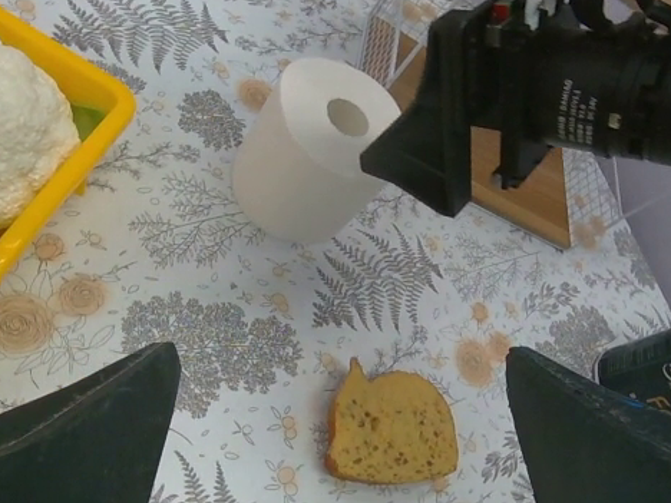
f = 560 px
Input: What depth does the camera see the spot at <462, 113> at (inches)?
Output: Approximately 10.5 inches.
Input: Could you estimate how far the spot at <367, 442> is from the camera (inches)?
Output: It's about 15.4 inches away.
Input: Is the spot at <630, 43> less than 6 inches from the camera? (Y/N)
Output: N
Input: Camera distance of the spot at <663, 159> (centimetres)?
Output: Close to 25.2 centimetres.
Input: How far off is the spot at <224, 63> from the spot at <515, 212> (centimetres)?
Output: Around 33.8 centimetres.
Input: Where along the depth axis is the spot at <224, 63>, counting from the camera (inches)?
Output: I'd say 20.6 inches.
